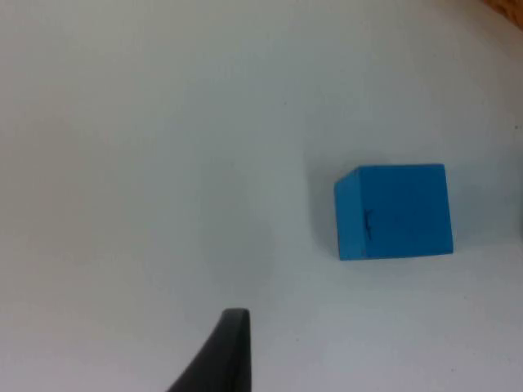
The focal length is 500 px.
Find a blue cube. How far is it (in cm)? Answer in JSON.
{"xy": [394, 211], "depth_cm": 26.8}
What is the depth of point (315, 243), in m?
0.308
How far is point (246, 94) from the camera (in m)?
0.319
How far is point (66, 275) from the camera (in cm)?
28.6
